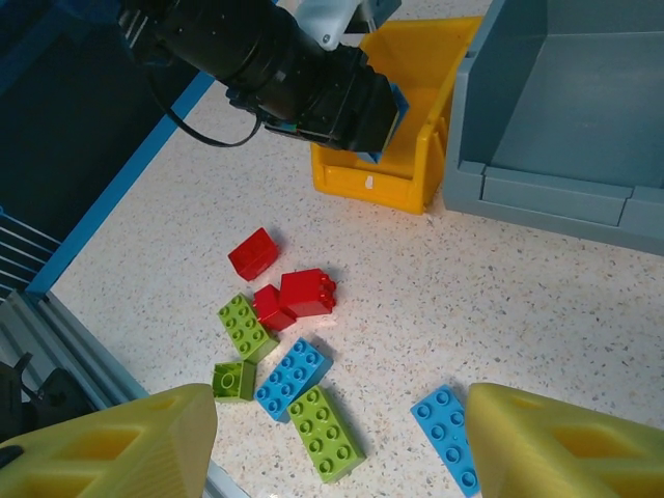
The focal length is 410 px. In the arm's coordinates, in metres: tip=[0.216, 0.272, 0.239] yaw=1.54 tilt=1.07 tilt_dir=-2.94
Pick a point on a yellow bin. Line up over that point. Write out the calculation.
Yellow bin: pixel (365, 182)
Going straight down, the gripper lands at: (471, 469)
Offset right in the picture ≈ -0.046 m
Offset up in the picture ≈ 0.233 m
Picture right, in the arm's axes = (cos(yaw), sin(yaw)) = (cos(1.54), sin(1.54)) = (0.031, 1.000)
Picture up, in the arm's axes = (-sin(yaw), cos(yaw)) = (-1.000, 0.031)
Move = offset right * picture right + offset up * picture up = -0.046 * (0.031, 1.000) + 0.233 * (-1.000, 0.031) = (-0.234, -0.039) m
New position = tip + move = (0.216, 0.272) + (-0.234, -0.039) = (-0.018, 0.233) m
Distance to move = sqrt((-0.234)^2 + (-0.039)^2) = 0.237 m
Already lined up (within 0.02 m)? 0.237 >= 0.02, so no
